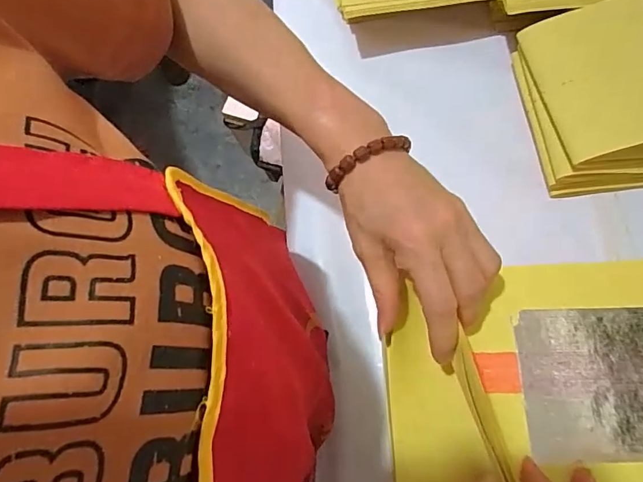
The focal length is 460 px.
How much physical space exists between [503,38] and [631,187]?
0.216 metres

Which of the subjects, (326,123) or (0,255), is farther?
(326,123)

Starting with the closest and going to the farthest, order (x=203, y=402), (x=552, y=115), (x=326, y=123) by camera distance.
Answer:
(x=203, y=402) → (x=326, y=123) → (x=552, y=115)

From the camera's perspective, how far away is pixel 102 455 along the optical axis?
14.2cm

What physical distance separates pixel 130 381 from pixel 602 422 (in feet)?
0.864

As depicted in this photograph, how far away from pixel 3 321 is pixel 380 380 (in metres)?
0.315

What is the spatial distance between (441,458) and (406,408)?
0.034 metres

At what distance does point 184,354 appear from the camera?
6.45 inches

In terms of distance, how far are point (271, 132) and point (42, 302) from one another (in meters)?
0.627

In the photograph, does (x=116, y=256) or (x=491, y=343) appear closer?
(x=116, y=256)

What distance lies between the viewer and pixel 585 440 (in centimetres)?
26.6

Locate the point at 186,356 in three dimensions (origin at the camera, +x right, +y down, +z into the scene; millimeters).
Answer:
(-46, 40, 165)

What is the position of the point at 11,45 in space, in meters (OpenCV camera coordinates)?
(-0.119, -0.076, 0.183)

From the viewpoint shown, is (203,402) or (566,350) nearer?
(203,402)

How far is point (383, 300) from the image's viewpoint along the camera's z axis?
27.6cm

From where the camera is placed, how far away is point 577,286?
294mm

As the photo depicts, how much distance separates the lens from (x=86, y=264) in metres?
0.148

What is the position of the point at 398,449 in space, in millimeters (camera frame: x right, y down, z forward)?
(48, 128, 286)

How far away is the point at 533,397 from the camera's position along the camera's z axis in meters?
0.278

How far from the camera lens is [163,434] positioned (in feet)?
0.508

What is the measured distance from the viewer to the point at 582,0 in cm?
43.0

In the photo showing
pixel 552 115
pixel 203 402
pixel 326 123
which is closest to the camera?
pixel 203 402

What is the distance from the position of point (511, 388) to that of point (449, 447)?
5.2cm
